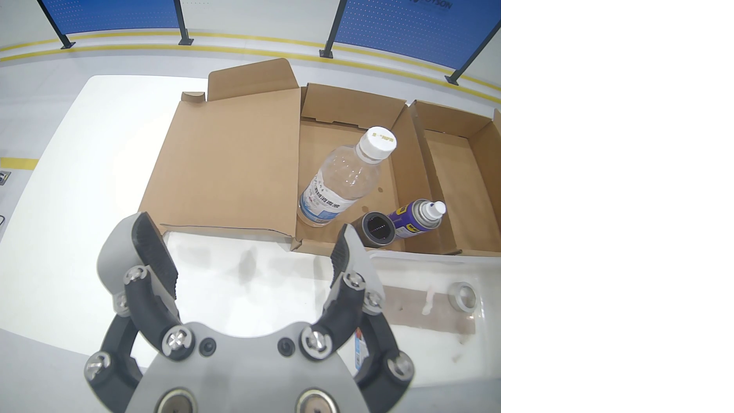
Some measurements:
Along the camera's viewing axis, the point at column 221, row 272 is 29.9 cm out.
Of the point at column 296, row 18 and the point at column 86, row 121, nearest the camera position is the point at column 86, row 121.
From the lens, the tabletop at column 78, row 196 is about 34.3 cm away.
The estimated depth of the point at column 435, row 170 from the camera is 29.9 cm.
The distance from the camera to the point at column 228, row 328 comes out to 27.2 cm.
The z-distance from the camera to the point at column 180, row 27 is 176.7 cm.
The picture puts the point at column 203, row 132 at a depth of 37.6 cm.
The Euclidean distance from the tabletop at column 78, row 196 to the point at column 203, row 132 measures 27.0 cm.
